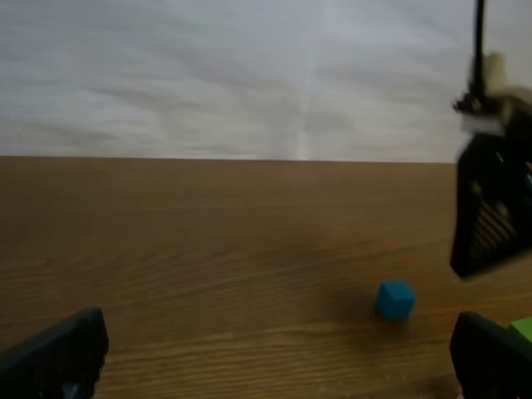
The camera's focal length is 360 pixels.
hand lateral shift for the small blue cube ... Right 10 cm.
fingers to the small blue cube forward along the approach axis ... 21 cm.
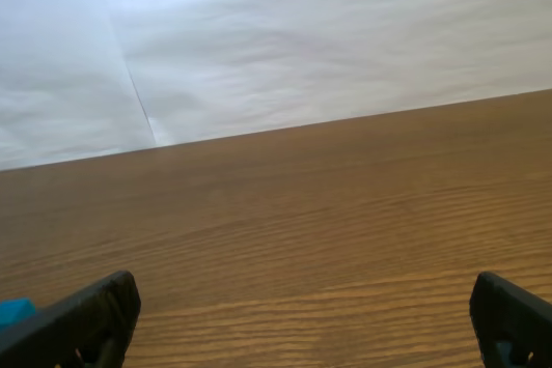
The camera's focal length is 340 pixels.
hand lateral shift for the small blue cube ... Left 26 cm.
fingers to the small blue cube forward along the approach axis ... 14 cm.
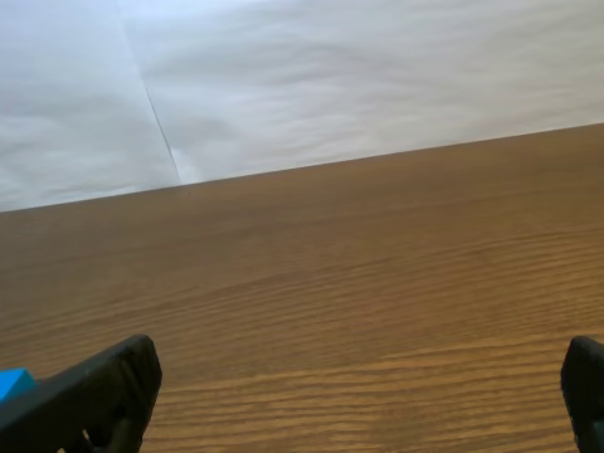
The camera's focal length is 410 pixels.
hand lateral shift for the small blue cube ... Left 26 cm.
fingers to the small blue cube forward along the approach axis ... 14 cm.
